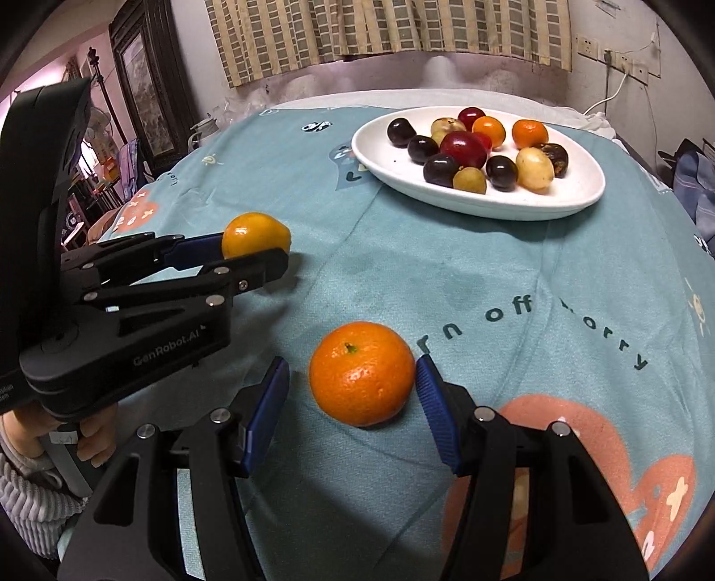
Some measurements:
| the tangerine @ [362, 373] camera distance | 0.10 metres |
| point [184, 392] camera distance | 0.13 metres |
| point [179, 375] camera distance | 0.14 metres |
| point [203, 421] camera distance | 0.07 metres |
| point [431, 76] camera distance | 0.78 metres |
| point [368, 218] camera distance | 0.20 metres |
